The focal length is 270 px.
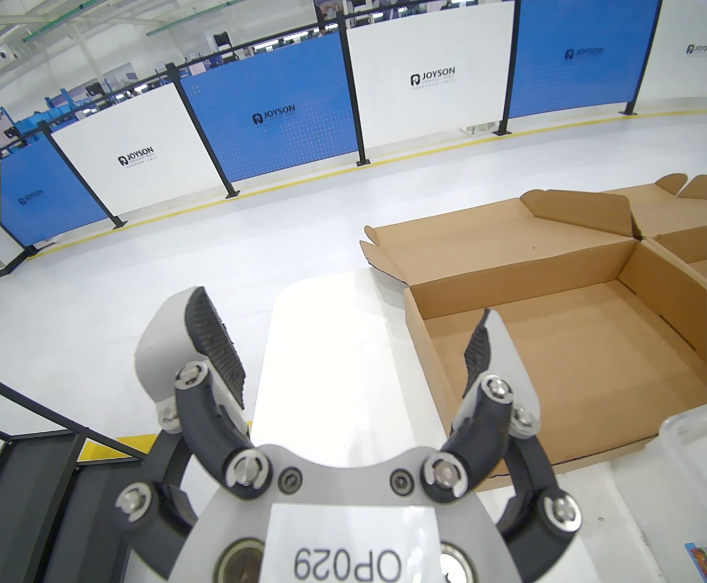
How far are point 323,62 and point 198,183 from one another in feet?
5.885

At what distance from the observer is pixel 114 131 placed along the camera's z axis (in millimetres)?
2438

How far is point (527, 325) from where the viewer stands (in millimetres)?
338

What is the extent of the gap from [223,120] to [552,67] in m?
3.322

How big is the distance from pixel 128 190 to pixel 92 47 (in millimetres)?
1749

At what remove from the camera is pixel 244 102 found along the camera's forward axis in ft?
8.081

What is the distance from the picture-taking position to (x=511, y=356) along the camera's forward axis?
0.094 meters

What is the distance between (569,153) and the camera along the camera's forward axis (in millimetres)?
2135

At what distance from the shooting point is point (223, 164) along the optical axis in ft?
9.323

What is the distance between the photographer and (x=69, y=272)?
2.351m

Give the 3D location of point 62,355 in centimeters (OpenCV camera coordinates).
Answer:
(-178.2, 38.6, 156.1)

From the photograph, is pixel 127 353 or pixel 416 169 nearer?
pixel 127 353

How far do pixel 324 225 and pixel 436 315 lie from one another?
1.809 metres

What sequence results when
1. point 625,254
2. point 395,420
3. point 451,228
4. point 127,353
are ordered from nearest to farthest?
point 395,420 → point 625,254 → point 451,228 → point 127,353

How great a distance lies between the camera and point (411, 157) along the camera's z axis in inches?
105.67

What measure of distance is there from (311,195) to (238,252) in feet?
3.056

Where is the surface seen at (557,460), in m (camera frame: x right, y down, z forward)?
(0.198, 0.153, 0.229)

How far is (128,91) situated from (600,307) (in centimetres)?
375.2

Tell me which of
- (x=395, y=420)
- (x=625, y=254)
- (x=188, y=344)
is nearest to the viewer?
(x=188, y=344)

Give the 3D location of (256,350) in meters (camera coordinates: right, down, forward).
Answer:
(-0.444, 0.286, 1.355)

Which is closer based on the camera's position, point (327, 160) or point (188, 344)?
point (188, 344)

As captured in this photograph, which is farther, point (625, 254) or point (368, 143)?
point (368, 143)

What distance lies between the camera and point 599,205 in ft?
1.188
